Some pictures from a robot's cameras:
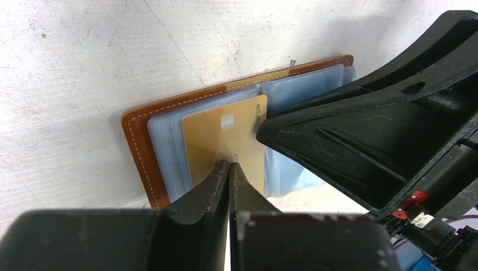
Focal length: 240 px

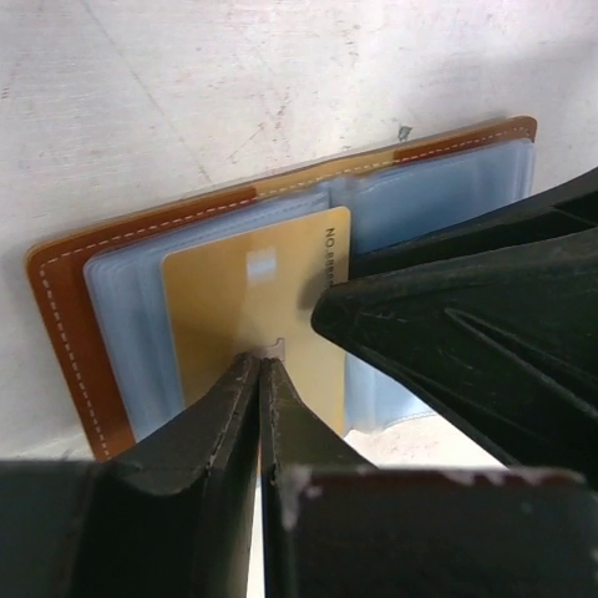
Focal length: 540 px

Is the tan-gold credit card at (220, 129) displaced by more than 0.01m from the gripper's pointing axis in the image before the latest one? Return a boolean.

true

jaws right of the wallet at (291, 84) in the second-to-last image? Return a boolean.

false

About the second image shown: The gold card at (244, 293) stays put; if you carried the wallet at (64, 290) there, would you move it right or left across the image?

right

